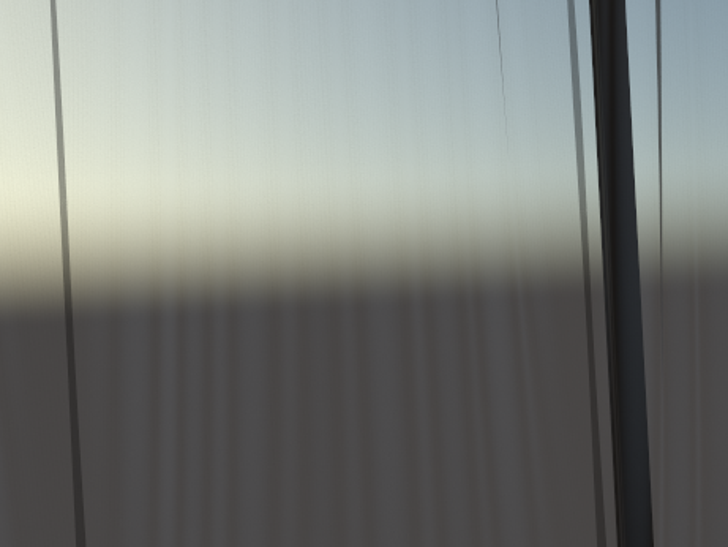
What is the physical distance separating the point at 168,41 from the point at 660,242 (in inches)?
45.0

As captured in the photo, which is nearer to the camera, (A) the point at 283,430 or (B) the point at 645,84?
(A) the point at 283,430

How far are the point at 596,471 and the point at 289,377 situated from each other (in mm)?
724

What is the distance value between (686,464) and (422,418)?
64cm

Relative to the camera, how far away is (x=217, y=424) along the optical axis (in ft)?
9.55

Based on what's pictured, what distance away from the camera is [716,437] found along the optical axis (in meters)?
3.20

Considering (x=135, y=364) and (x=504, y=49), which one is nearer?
(x=135, y=364)

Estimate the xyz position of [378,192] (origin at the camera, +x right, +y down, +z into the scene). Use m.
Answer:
(0.03, -0.17, 3.00)

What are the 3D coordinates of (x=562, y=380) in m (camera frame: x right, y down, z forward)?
(0.44, 0.24, 3.09)

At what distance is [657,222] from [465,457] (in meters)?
0.69

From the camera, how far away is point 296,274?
2.98 m

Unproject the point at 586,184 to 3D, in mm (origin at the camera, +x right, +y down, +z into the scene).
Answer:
(501, -203, 3113)

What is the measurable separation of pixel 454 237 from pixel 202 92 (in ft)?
1.96

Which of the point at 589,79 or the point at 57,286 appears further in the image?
the point at 589,79

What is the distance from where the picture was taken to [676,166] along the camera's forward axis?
3.19 meters

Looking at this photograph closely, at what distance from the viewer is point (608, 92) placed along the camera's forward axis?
125 inches

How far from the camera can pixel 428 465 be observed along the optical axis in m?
3.03

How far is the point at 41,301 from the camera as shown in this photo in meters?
2.84

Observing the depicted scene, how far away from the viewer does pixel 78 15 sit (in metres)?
2.87

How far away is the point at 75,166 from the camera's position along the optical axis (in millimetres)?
2860

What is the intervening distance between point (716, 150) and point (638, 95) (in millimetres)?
247
